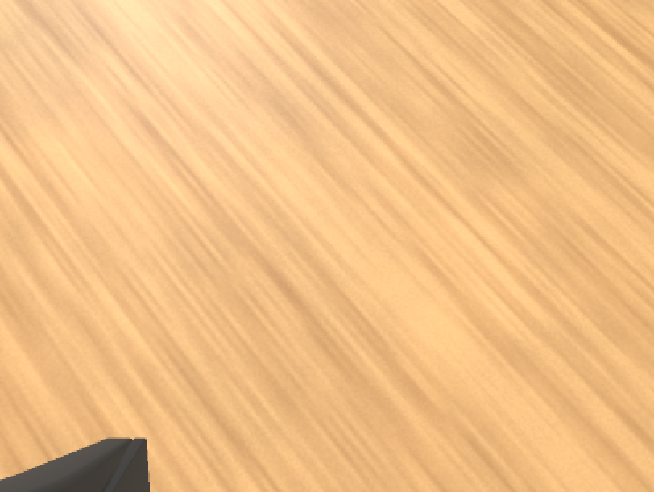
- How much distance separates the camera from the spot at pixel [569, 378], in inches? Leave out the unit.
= 6.8
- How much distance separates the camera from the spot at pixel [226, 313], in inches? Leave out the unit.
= 7.2
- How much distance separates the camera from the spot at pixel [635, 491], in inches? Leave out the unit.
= 6.4
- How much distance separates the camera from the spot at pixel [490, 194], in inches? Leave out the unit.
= 7.7
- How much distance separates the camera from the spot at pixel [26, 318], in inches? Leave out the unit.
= 7.2
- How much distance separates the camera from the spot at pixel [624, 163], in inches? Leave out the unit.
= 7.8
